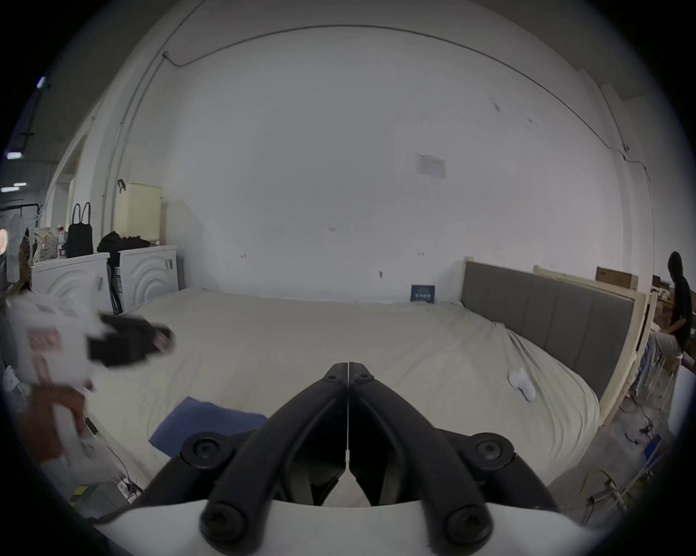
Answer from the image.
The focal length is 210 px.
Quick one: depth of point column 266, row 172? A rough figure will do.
around 1.27 m
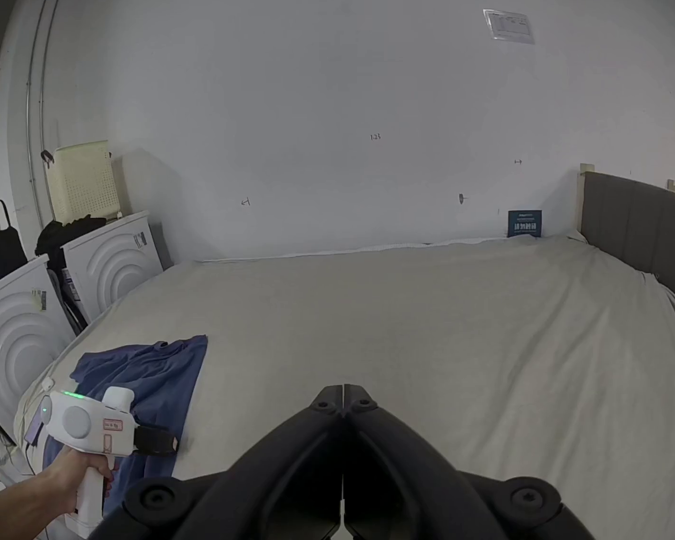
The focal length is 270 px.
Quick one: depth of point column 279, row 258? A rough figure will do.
around 1.16 m
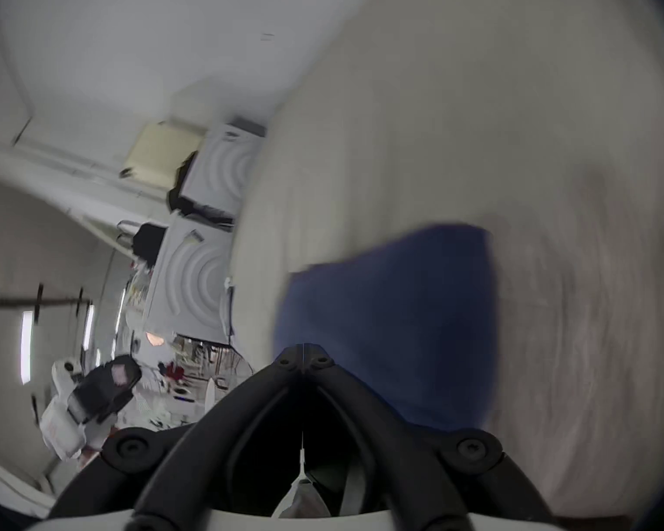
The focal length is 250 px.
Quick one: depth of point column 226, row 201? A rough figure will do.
around 1.19 m
